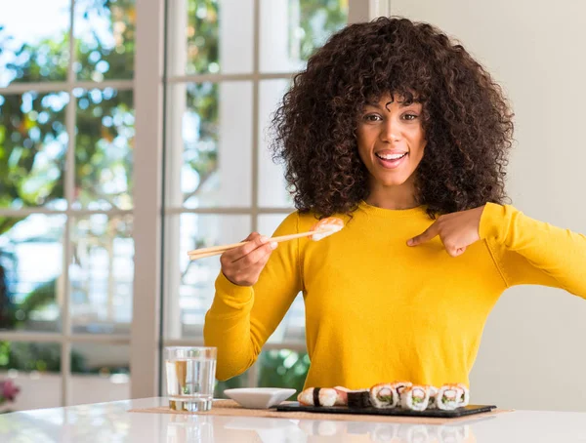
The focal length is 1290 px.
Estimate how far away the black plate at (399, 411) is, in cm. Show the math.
Endpoints: (276, 409), (489, 412)
Real size ≈ 25.8 cm
Size in pixels = √((489 - 276)² + (412 - 409)²) = 213 px
Distance from the camera = focal length · real size / size in pixels = 1290 · 25.8 / 213 = 156.3 cm
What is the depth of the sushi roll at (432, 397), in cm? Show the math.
Endpoints: (433, 386), (432, 409)
Real size ≈ 2.8 cm
Size in pixels = √((433 - 432)² + (409 - 386)²) = 23 px
Distance from the camera = focal length · real size / size in pixels = 1290 · 2.8 / 23 = 157.0 cm
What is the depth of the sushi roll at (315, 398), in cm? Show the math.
Endpoints: (297, 396), (338, 397)
Real size ≈ 5.0 cm
Size in pixels = √((338 - 297)² + (397 - 396)²) = 41 px
Distance from the camera = focal length · real size / size in pixels = 1290 · 5.0 / 41 = 157.3 cm
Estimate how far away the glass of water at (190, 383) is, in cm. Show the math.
Endpoints: (190, 346), (190, 411)
Real size ≈ 8.0 cm
Size in pixels = 411 - 346 = 65 px
Distance from the camera = focal length · real size / size in pixels = 1290 · 8.0 / 65 = 158.8 cm
